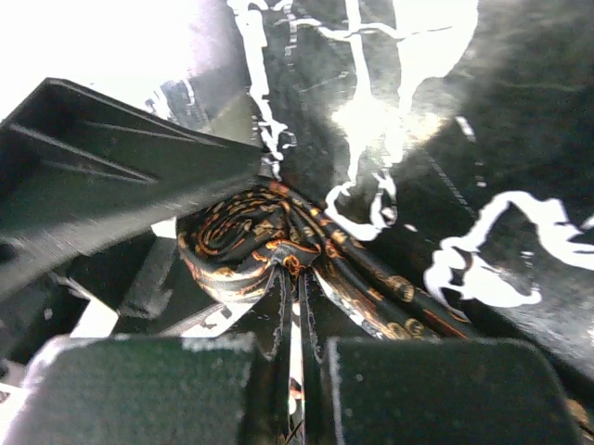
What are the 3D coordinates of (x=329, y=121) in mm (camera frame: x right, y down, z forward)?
(7, -26, 90)

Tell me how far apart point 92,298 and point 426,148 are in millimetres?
167

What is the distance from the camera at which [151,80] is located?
0.563ft

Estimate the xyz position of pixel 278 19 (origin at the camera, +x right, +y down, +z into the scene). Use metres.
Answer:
(-0.005, -0.045, 0.078)

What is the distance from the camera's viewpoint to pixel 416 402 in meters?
0.030

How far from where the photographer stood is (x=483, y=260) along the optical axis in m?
0.082

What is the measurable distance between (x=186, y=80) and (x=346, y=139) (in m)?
0.083

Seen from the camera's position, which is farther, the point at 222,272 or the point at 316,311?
the point at 222,272

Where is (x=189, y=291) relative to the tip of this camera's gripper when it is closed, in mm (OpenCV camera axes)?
(-55, 14, 38)

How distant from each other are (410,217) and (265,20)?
2.26 inches

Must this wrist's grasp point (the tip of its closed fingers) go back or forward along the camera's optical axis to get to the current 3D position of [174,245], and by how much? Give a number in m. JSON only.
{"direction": "forward", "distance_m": 0.055}

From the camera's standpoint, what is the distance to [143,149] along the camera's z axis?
0.124 metres

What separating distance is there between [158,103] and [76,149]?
0.275 ft

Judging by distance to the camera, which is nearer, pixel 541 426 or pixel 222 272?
pixel 541 426

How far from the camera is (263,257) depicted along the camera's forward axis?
0.127 m

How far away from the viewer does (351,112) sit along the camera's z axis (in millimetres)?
81

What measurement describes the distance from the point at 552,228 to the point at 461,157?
0.064 feet

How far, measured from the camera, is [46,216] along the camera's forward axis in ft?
0.358

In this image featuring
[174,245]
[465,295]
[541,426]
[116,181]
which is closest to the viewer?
[541,426]

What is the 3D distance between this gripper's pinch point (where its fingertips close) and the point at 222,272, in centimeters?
3.5

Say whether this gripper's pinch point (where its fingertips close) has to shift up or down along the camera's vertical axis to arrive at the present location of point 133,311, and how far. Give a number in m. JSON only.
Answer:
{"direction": "down", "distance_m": 0.025}

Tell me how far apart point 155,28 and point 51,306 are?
0.412ft

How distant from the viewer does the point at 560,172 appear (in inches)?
2.16

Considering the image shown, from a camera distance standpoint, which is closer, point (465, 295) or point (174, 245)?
point (465, 295)

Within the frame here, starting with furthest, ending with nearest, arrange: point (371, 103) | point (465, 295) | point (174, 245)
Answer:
point (174, 245)
point (465, 295)
point (371, 103)

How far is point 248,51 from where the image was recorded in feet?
0.312

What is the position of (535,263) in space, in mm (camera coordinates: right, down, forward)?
(46, 7, 70)
